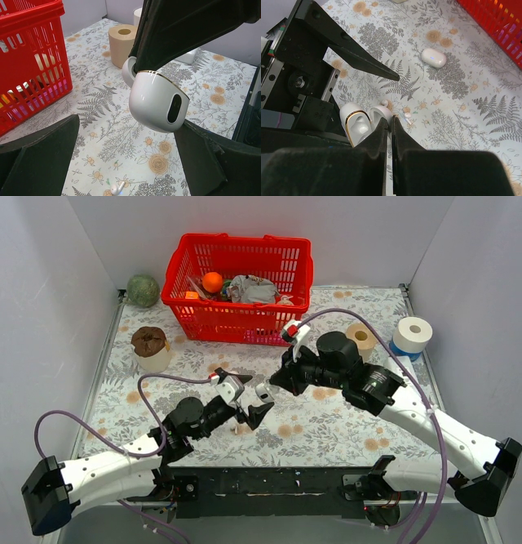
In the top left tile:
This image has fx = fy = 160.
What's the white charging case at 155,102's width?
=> Approx. 3.9 centimetres.
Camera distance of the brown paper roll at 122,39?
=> Approx. 46.9 centimetres.
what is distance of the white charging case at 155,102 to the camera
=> Approx. 9.3 centimetres.
